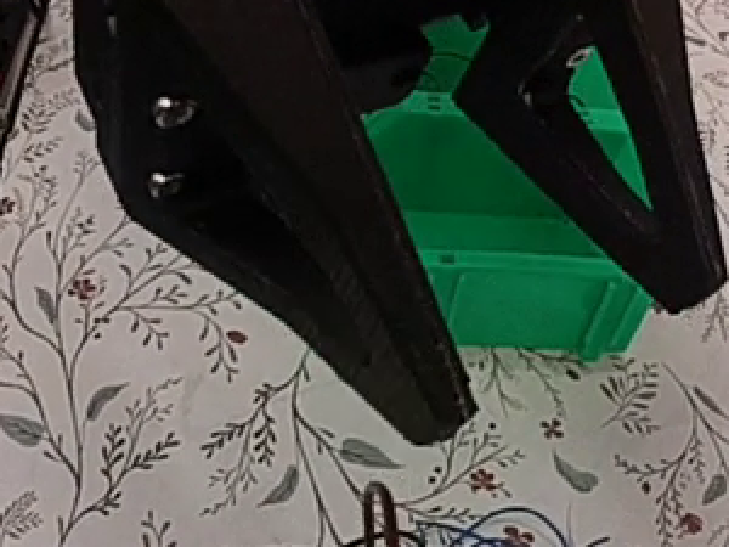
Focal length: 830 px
I want to know how far the spot at pixel (603, 460) is from the camera.
=> 0.403 metres
Guess how far the spot at pixel (679, 329) is from the lens.
=> 0.466 metres
what is distance of the spot at pixel (589, 93) to the camera
=> 0.499 metres
Distance of the spot at pixel (691, 499) relative to the spot at pixel (317, 514)?
=> 0.190 metres
How long would a straight line from the spot at pixel (589, 93) to the spot at pixel (18, 271) be?
=> 0.361 metres
Is the spot at pixel (18, 271) more in the foreground than the spot at pixel (317, 514)?
=> no
How far is the spot at pixel (691, 499) from where the picture was taken?
=> 0.390 metres
How far does the camera sit from the spot at pixel (115, 497)?
=> 0.369 metres
